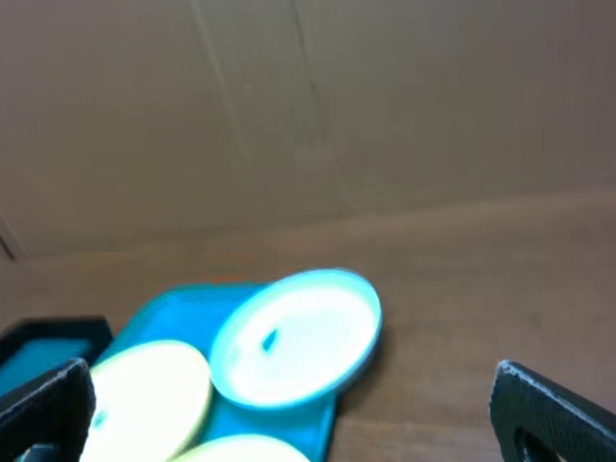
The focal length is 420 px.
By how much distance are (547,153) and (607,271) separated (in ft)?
0.628

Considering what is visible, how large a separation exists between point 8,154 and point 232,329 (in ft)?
2.196

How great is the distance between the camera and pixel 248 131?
648 millimetres

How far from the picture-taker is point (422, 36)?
0.524 metres

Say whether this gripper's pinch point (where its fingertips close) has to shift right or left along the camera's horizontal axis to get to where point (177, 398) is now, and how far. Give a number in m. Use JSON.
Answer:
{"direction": "left", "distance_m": 0.128}

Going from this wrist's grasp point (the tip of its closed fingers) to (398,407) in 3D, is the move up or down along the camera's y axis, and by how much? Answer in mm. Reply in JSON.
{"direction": "down", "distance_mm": 114}

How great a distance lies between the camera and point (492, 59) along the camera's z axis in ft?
1.702

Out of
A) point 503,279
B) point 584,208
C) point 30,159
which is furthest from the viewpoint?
point 30,159

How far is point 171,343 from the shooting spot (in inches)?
18.56

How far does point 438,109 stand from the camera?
1.848ft

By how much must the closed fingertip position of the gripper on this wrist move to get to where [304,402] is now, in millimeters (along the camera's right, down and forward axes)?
(1, 112, 262)

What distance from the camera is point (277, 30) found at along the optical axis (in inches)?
22.14

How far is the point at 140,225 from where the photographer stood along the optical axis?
2.640 ft

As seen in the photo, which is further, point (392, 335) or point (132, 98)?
point (132, 98)

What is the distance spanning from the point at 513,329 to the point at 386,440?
0.535ft

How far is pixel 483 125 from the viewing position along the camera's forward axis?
0.558 m

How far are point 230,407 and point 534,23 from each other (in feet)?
1.768

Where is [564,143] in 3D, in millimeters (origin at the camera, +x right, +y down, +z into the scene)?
(329, -113, 545)

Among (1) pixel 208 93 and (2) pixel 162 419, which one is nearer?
(2) pixel 162 419

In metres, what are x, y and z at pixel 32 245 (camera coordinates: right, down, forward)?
(-0.634, 0.034, 0.925)

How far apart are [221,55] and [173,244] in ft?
1.160

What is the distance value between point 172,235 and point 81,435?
2.427ft

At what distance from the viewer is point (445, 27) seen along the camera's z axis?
1.684 feet

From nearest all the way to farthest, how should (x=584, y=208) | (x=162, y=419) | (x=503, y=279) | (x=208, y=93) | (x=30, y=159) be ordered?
1. (x=162, y=419)
2. (x=503, y=279)
3. (x=584, y=208)
4. (x=208, y=93)
5. (x=30, y=159)

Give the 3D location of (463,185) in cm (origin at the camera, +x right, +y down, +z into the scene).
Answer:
(22.3, -6.5, 60.6)

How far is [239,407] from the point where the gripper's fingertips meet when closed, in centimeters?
33.0

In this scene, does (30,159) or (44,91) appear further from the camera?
(30,159)
